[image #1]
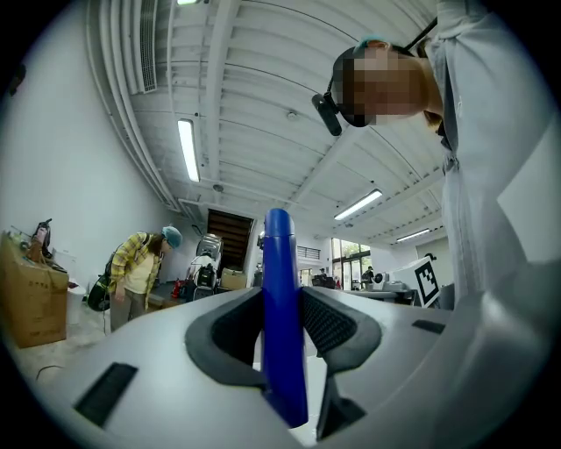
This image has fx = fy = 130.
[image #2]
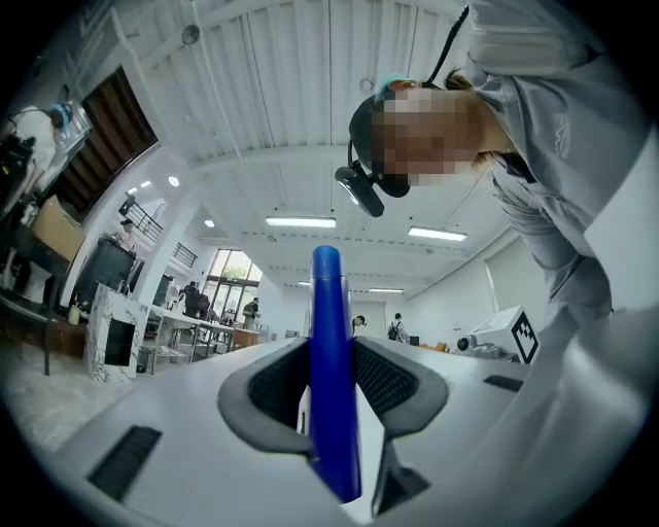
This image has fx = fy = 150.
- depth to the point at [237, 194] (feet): 7.6
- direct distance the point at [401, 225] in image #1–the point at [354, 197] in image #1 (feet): 8.1
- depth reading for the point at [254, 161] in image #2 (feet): 5.4
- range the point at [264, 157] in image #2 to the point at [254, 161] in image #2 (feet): 0.5
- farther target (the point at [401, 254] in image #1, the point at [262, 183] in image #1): point at [401, 254] in image #1
